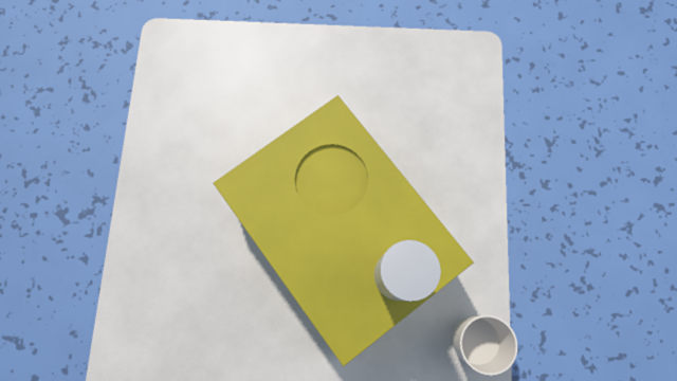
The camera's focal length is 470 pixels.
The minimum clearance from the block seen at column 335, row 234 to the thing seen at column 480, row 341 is 33 millimeters.
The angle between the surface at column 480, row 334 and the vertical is 90 deg.
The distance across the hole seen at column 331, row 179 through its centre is 52 millimeters.
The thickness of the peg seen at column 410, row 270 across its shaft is 34 millimeters.
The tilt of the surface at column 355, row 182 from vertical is 90 deg.
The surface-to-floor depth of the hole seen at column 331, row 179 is 3 millimeters.
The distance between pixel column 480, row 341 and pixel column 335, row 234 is 147 millimeters.
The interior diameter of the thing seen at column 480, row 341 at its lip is 38 millimeters.
